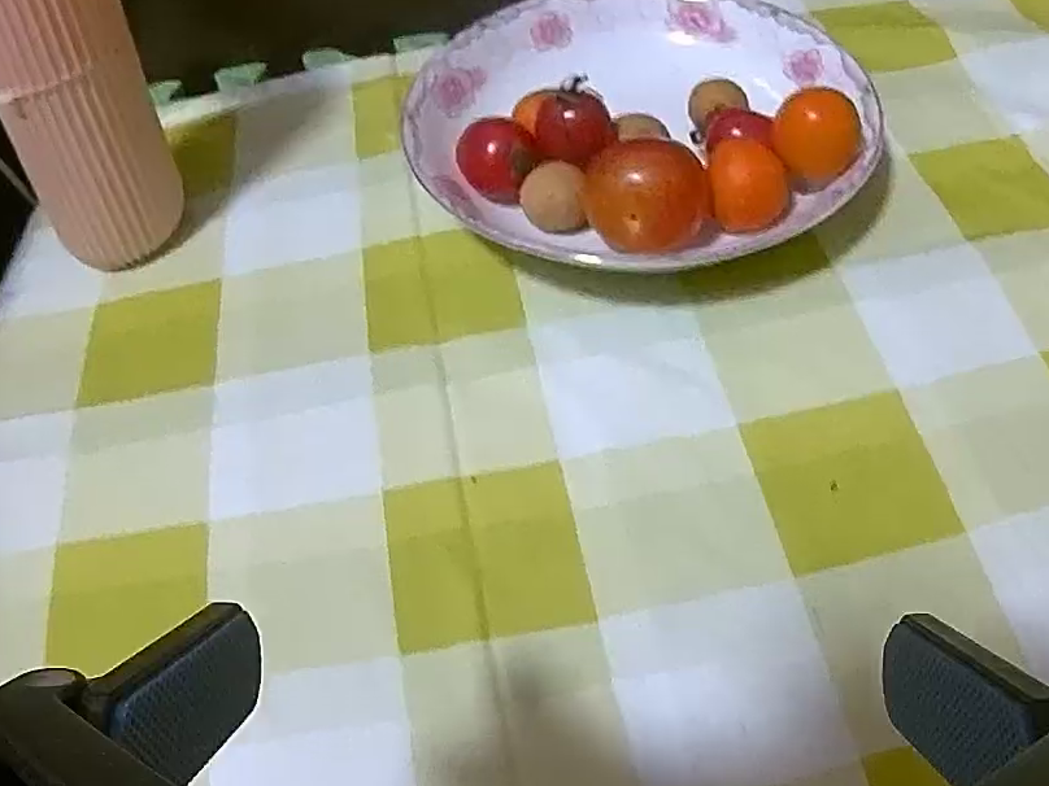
What's the camera's distance to the white plate? Use mm.
Answer:
416 mm.
Is the breadth of the cherry tomato seen at x=648, y=191 smaller than 30 mm? (yes/no)
Answer:
No.
Straight-line distance, the cherry tomato seen at x=648, y=191 to the white plate seen at x=641, y=44? Use mm.
Answer:
134 mm.
From the camera, how far is the cherry tomato seen at x=648, y=191? Use mm.
Answer:
317 mm.
